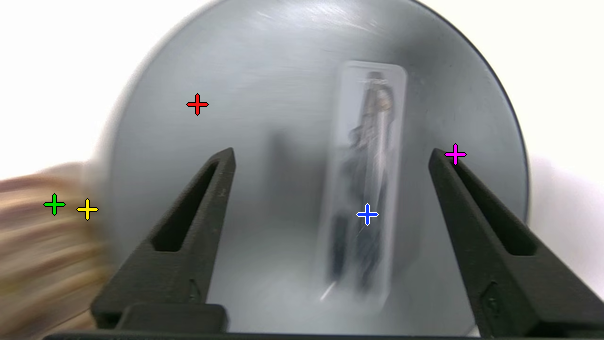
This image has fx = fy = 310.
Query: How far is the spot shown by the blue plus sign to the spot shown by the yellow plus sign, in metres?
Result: 0.162 metres
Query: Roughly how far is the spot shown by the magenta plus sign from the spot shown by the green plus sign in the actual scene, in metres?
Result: 0.225 metres
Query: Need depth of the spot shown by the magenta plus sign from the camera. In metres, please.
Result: 0.179 metres
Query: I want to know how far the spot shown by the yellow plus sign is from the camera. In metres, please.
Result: 0.176 metres
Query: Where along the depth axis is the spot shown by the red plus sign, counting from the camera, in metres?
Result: 0.186 metres
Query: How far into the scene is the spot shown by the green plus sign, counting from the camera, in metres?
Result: 0.164 metres
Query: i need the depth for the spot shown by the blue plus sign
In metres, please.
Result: 0.179 metres
